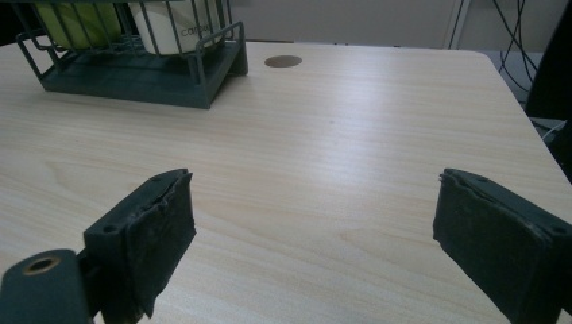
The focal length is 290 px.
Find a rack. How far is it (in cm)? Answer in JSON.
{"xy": [108, 65], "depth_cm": 33.8}
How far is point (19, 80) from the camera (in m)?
0.38
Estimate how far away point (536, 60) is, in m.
1.24
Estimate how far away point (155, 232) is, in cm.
7.0
